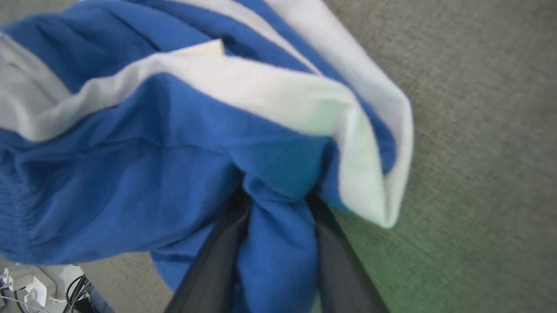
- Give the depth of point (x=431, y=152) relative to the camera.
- roughly 7.8 cm
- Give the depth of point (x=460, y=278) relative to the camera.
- roughly 7.7 cm
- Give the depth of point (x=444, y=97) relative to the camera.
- roughly 7.7 cm
